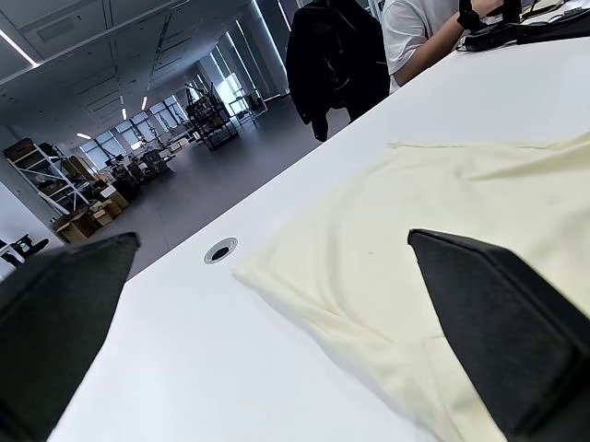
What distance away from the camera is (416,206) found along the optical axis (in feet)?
1.098

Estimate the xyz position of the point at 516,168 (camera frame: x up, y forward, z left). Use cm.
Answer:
(7.0, 29.7, -23.7)

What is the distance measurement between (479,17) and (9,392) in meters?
1.081

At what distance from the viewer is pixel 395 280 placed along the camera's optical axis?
25.2 centimetres

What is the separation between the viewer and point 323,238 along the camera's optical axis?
375 millimetres

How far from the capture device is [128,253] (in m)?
0.092

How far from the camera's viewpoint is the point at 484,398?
6.5 cm

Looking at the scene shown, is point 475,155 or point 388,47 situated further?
point 388,47

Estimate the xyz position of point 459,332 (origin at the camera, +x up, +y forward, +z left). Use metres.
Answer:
(-0.026, 0.073, -0.043)

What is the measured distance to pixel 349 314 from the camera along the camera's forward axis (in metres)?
0.242

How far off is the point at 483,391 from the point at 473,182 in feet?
1.055

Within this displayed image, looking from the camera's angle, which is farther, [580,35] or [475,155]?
[580,35]

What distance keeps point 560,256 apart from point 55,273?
0.917ft

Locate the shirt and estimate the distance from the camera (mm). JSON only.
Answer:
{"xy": [442, 203], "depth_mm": 316}

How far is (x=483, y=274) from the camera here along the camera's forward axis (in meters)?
0.063

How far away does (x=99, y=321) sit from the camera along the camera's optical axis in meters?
0.077

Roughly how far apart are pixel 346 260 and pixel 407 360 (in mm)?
136
